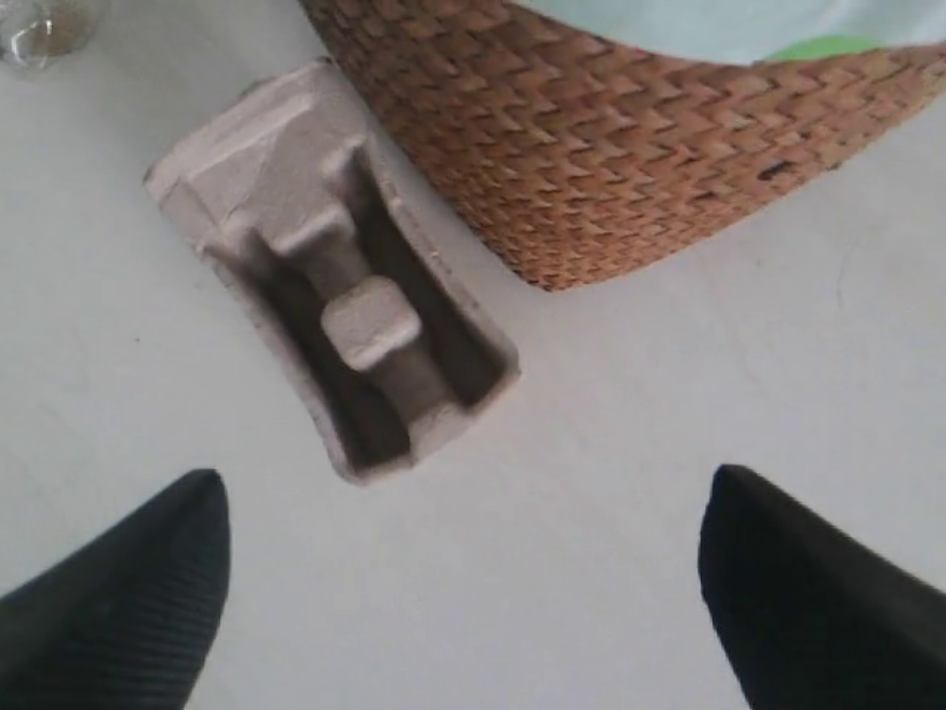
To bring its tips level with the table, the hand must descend 0.142 m.
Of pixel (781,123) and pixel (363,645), pixel (363,645) is lower.
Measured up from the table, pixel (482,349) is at 0.045 m.
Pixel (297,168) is 0.044 m above the table.
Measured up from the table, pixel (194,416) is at 0.000 m.
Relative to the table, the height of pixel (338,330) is 0.048 m.
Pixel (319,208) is 0.043 m above the table.
